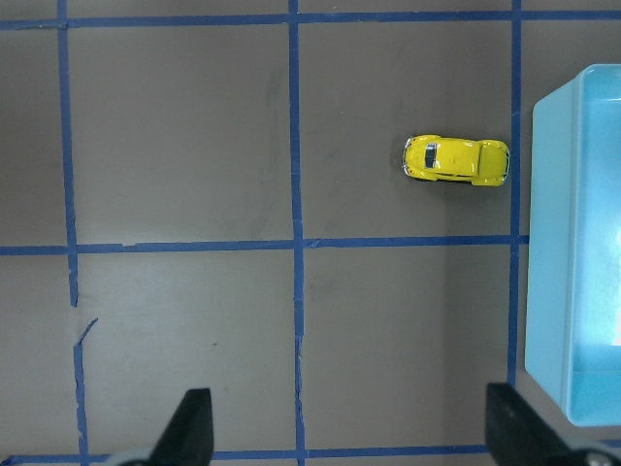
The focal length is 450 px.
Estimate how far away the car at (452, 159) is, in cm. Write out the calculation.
True span ≈ 11.0 cm
Opposite edges: (403, 155), (509, 164)
Span in pixels = √((509 − 403)² + (164 − 155)²) = 106 px
Distance = focal length × true span ÷ span in pixels = 450 × 11.0 ÷ 106 = 46.7 cm
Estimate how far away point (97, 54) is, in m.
0.471
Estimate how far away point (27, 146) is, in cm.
47.7
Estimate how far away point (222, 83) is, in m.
0.475
